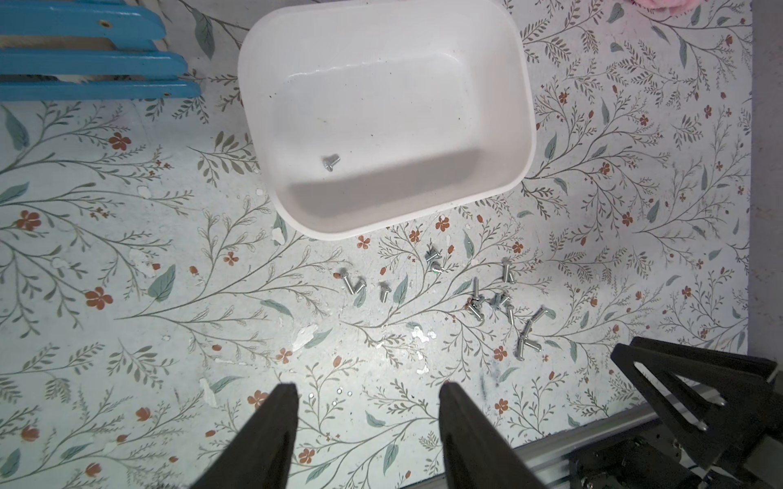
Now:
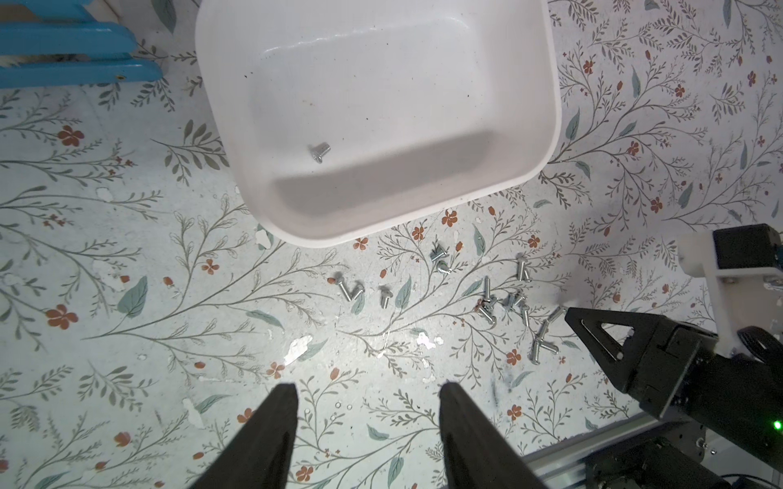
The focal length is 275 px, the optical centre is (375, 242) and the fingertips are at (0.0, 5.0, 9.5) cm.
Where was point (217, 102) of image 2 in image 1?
[251, 115]
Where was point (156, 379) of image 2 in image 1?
[177, 359]
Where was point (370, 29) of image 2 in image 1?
[377, 61]
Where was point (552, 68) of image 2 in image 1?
[527, 97]
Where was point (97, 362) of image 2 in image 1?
[126, 341]
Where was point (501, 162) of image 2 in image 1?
[487, 175]
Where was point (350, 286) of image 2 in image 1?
[353, 281]
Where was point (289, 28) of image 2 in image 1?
[310, 58]
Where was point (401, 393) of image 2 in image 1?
[397, 382]
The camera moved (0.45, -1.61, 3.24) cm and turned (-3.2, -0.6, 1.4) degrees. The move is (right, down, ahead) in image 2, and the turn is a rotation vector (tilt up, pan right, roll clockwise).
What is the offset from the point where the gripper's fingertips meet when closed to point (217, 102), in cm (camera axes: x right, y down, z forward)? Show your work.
Match in image 1: (251, 115)
Lens distortion: small
Without the rotation = (251, 115) rotated by (3.2, 0.6, -1.4) degrees = (248, 100)
Parallax in x = 248 - 217 = 31 px
Pixels from centre = 248 - 375 = -127 px
Depth = (focal length * move right - pixels from centre * move ahead) / parallax = (275 * 0.45 - (-127) * 3.24) / 31 = (123.75 - (-411.48)) / 31 = 535.23 / 31 = 17.3 cm
Right of the camera: about -9.9 cm
Down from the camera: about -8.3 cm
From the fingertips = (right, down, depth) - fingertips = (-9.9, -8.3, 17.3) - (0.0, 5.0, 9.5) = (-9.9, -13.3, 7.8) cm
Between the fingers? no
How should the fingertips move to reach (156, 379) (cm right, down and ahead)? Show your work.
Match in image 1: (177, 359)
Lens distortion: small
Without the rotation = (177, 359) rotated by (3.2, 0.6, -1.4) degrees = (188, 345)
Parallax in y = 345 - 379 = -34 px
Pixels from centre = 345 - 242 = 103 px
Depth = (focal length * move down - pixels from centre * move ahead) / parallax = (275 * (-1.61) - 103 * 3.24) / (-34) = (-442.75 - 333.72) / (-34) = -776.47 / (-34) = 22.8 cm
Right of the camera: about -18.1 cm
Down from the camera: about 10.7 cm
From the fingertips = (right, down, depth) - fingertips = (-18.1, 10.7, 22.8) - (0.0, 5.0, 9.5) = (-18.1, 5.7, 13.3) cm
Between the fingers? no
